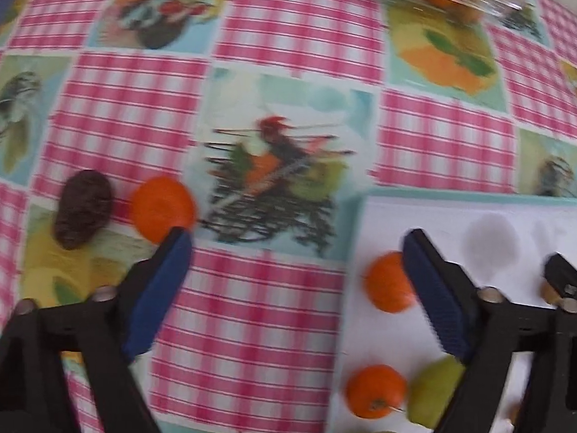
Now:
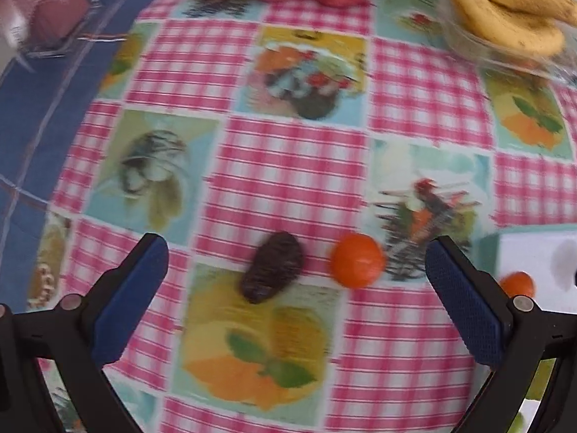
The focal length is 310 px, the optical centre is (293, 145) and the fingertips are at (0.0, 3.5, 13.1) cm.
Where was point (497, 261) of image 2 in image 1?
[355, 231]
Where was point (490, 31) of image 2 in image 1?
out of view
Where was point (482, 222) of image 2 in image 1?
[355, 177]
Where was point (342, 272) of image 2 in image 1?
[141, 219]
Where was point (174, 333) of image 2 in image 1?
[16, 278]
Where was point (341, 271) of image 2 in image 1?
[140, 218]
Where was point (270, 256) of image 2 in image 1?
[71, 196]
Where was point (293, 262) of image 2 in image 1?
[91, 204]
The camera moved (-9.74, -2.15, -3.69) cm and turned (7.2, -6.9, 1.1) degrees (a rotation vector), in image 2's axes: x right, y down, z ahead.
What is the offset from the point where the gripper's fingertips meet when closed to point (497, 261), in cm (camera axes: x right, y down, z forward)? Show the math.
Same point in image 1: (355, 231)
Lens distortion: too large to triangulate
Depth by eye: about 17.9 cm
Right of the camera: about 14.8 cm
Down from the camera: about 8.5 cm
From the fingertips = (right, down, depth) - fingertips = (14.8, 8.5, 17.9) - (0.0, 3.5, 13.1) = (14.8, 5.0, 4.8) cm
Would closing now pinch that exact spot? no
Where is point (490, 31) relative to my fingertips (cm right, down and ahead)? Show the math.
Same point in image 1: out of view, so can't triangulate
Depth by eye: about 23.6 cm
Right of the camera: about 18.6 cm
Down from the camera: about -10.8 cm
From the fingertips = (right, down, depth) - fingertips = (18.6, -10.8, 23.6) - (0.0, 3.5, 13.1) = (18.6, -14.3, 10.5) cm
Would closing now pinch that exact spot? no
